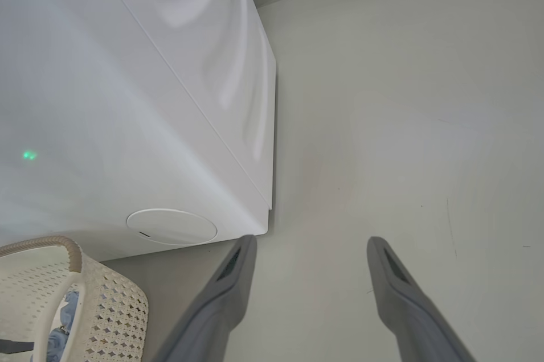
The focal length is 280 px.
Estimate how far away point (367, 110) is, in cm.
46.9
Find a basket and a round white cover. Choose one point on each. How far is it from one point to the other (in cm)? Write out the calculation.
Basket: at (110, 312), depth ≈ 32.5 cm
Round white cover: at (172, 226), depth ≈ 35.0 cm
Gap in the image plane ≈ 12.0 cm
Depth gap = 35.0 - 32.5 = 2.5 cm
Distance = sqrt(gap in the image plane^2 + depth gap^2) = sqrt(12.0^2 + 2.5^2) = 12.3 cm
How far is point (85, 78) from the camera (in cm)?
17.6
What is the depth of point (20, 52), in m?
0.16
